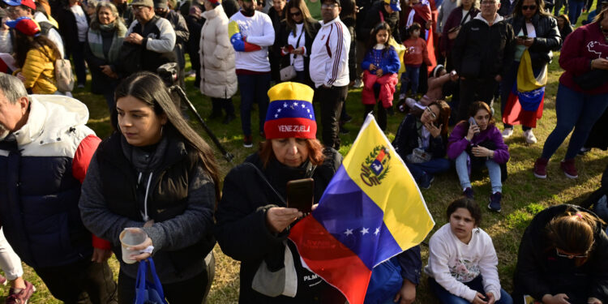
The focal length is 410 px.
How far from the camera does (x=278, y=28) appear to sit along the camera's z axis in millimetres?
7312

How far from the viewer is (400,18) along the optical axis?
29.1ft

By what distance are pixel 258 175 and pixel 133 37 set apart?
15.7 feet

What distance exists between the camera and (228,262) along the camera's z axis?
425 centimetres

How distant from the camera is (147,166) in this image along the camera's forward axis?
215 centimetres

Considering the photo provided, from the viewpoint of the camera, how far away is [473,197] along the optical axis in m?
5.36

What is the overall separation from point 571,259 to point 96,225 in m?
3.47

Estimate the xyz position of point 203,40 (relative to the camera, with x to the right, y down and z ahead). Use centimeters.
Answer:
(-166, -185, 678)

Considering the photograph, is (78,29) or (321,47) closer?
(321,47)

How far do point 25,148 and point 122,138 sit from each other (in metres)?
0.66

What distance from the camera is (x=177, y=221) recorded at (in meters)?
2.13

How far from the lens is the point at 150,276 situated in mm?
2189

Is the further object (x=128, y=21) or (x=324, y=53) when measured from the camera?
(x=128, y=21)

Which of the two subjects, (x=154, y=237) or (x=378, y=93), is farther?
(x=378, y=93)

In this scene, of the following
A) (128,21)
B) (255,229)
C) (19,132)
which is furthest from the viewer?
(128,21)

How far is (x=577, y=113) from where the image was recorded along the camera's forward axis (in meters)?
5.26

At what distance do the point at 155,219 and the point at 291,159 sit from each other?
804mm

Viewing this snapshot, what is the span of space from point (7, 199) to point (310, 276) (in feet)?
6.04

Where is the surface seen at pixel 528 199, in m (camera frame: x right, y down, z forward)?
(2.94, 0.63, 5.38)

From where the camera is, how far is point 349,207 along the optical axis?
200cm

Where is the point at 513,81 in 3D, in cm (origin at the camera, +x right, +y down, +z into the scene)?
(334, -112, 652)

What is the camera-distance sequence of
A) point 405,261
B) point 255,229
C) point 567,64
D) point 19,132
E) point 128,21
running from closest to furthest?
point 255,229, point 19,132, point 405,261, point 567,64, point 128,21

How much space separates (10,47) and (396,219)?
18.6 ft
